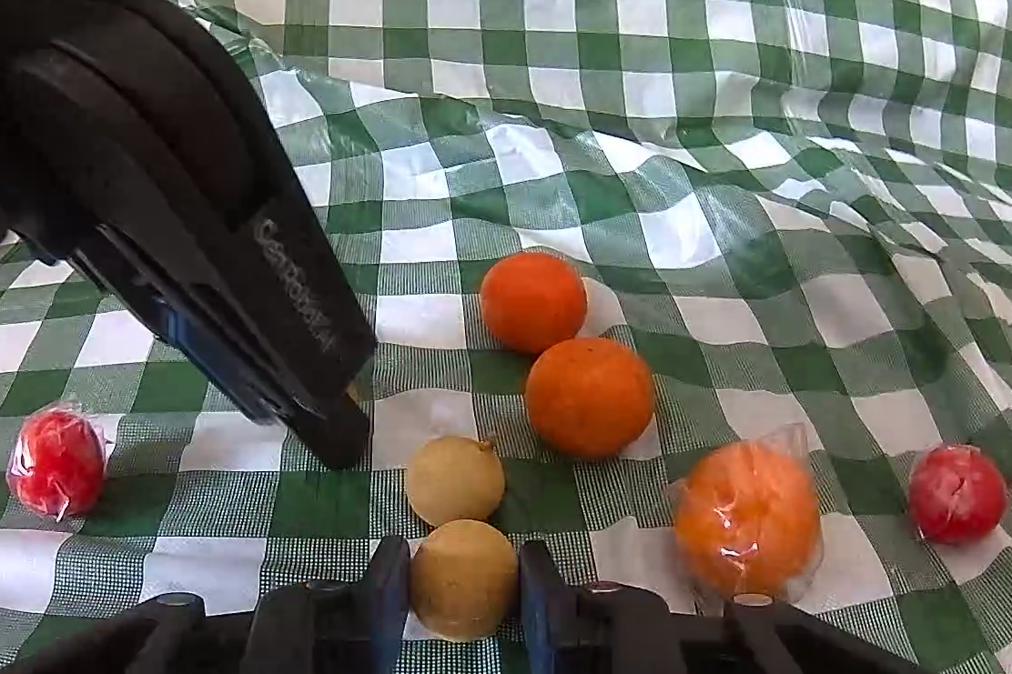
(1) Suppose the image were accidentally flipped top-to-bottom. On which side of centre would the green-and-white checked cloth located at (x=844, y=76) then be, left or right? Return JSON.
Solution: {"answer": "right"}
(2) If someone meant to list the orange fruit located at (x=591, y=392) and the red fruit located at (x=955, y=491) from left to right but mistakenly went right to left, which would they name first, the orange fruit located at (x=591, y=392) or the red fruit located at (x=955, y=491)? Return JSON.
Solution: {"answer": "the red fruit"}
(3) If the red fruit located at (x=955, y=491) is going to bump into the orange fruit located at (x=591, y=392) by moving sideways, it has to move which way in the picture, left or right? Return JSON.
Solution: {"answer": "left"}
